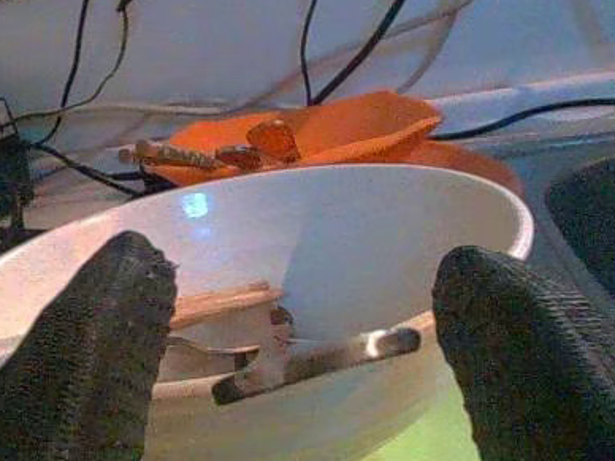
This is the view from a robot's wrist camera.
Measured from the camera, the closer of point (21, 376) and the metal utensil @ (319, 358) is point (21, 376).
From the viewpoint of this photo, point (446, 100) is 22 inches away.
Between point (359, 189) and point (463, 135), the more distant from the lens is point (463, 135).
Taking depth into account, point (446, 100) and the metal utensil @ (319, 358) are 19 inches apart.
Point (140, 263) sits 4 inches from the camera.
